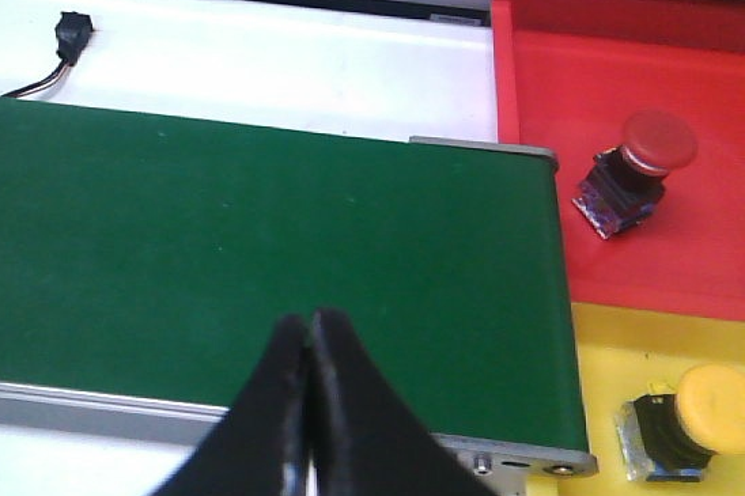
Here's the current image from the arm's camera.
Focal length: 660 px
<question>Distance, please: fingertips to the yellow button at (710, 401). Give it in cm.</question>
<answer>23.0</answer>
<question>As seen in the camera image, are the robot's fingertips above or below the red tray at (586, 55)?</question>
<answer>Below.</answer>
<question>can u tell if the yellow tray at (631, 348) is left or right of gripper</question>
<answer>right</answer>
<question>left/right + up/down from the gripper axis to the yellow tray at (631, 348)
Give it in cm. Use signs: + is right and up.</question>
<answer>[16.9, -13.4]</answer>
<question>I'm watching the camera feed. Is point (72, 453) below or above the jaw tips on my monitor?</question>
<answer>Below.</answer>
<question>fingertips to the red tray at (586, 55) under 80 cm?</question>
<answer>Yep.</answer>
